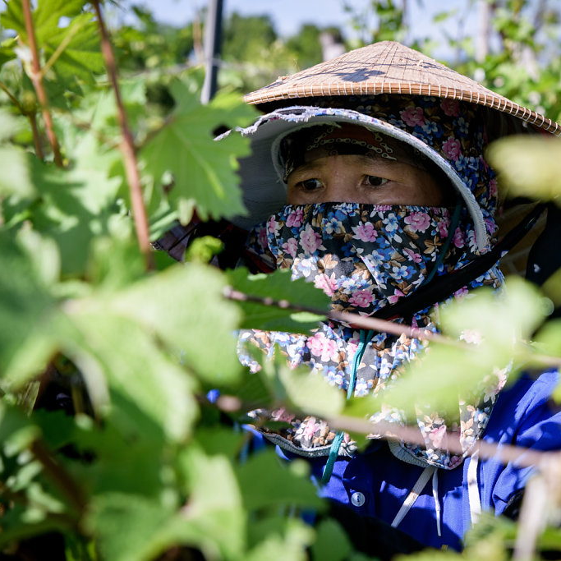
The estimated width of the floral neck wrap is 267 mm.
The range from the camera to the blue jacket is 785 mm.
The estimated depth of the conical straw hat @ 402,79 from the camera is 829 mm.
